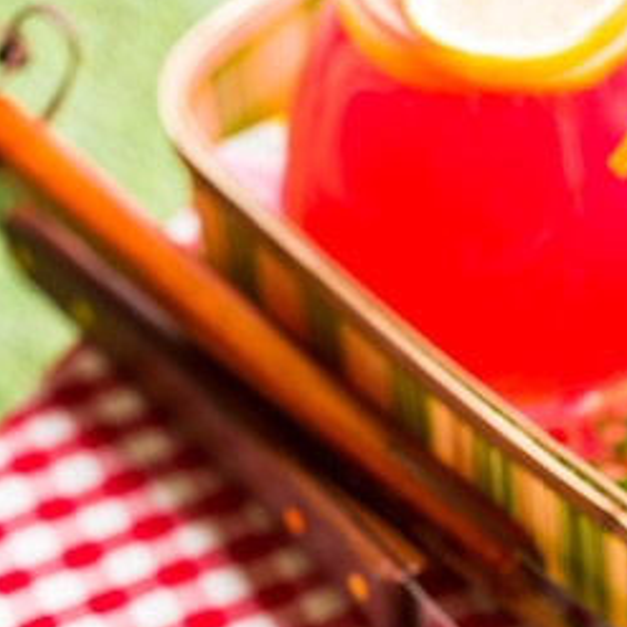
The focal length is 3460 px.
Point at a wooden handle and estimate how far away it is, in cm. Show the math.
Location: (222, 420)
Edge pixels: (8, 211), (409, 607)
Size in pixels = sqrt((409 - 8)^2 + (607 - 211)^2) = 564 px
Actual size: about 17.9 cm
Depth = focal length * actual size / size in pixels = 3460 * 17.9 / 564 = 109.8 cm
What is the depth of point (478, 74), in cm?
98.5
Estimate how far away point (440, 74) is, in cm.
99.0
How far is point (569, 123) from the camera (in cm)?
99.8
